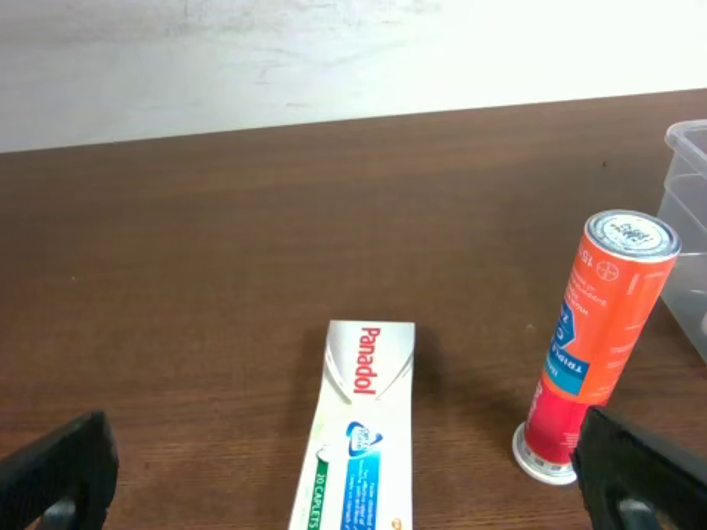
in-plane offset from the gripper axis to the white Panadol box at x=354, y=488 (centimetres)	right: 0.2; down: 10.3
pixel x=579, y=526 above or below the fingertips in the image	below
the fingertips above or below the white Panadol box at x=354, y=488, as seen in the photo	above
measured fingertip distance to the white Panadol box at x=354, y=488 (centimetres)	12.5
